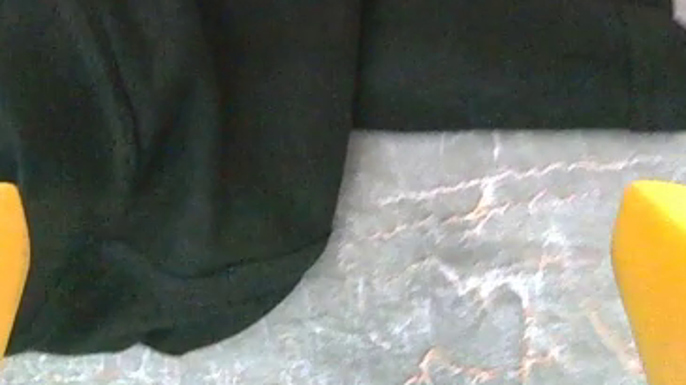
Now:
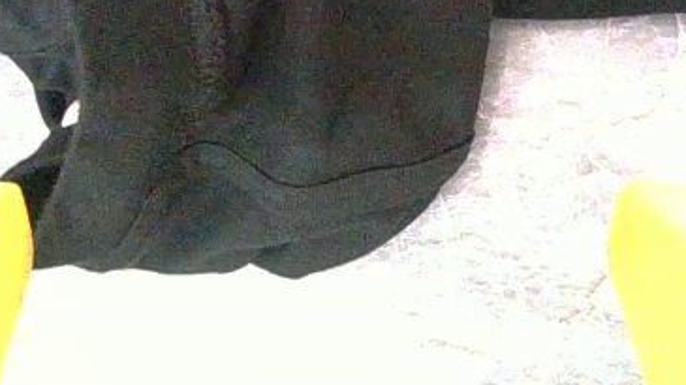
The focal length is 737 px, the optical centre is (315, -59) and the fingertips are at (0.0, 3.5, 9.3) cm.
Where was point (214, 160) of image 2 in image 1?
[117, 256]
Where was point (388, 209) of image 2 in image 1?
[259, 295]
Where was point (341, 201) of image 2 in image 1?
[221, 289]
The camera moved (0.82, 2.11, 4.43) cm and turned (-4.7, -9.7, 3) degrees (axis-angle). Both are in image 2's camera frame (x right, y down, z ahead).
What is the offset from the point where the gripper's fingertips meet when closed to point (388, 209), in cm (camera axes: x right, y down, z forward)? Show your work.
Same point in image 1: (259, 295)
Lens distortion: small, but there's too little parallax to triangulate reliably
Depth ≈ 18.3 cm
Right of the camera = (x - centre x) · depth / focal length = (388 - 315) · 18.3 / 737 = 1.8 cm
Down from the camera = (y - centre y) · depth / focal length = (209 - (-59)) · 18.3 / 737 = 6.7 cm
From the fingertips = (right, down, depth) - fingertips = (1.8, 6.7, 18.3) - (0.0, 3.5, 9.3) = (1.8, 3.2, 9.0) cm
Between the fingers? no
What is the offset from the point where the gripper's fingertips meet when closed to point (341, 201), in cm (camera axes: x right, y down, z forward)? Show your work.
Same point in image 1: (221, 289)
Lens distortion: small
With the camera's turn undone = (221, 289) rotated by (4.7, 9.7, -3) degrees = (363, 217)
Shift in x = 363 - 341 = 22 px
Pixels from centre = 363 - 315 = 48 px
Depth = (focal length · move right - pixels from centre · move ahead) / shift = (737 · 0.82 - 48 · 4.43) / 22 = (604.34 - 212.64) / 22 = 391.7 / 22 = 17.8 cm
Right of the camera = (x - centre x) · depth / focal length = (341 - 315) · 17.8 / 737 = 0.6 cm
Down from the camera = (y - centre y) · depth / focal length = (201 - (-59)) · 17.8 / 737 = 6.3 cm
From the fingertips = (right, down, depth) - fingertips = (0.6, 6.3, 17.8) - (0.0, 3.5, 9.3) = (0.6, 2.8, 8.5) cm
Between the fingers? no
